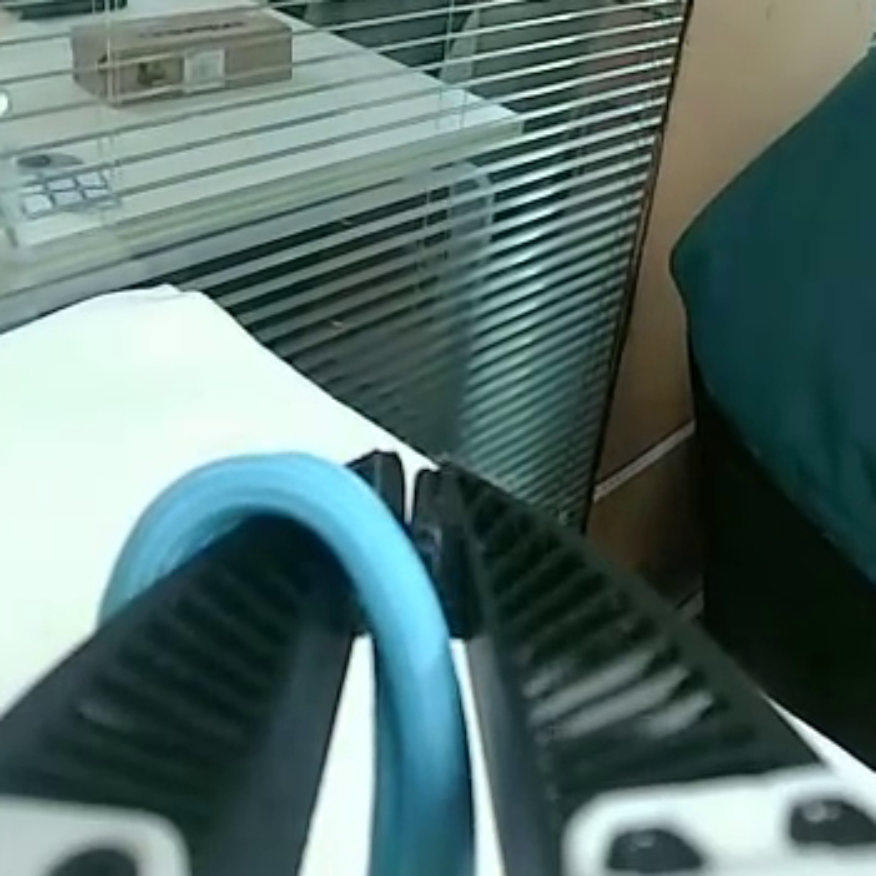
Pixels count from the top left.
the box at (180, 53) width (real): 6 cm
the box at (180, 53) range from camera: 76 cm
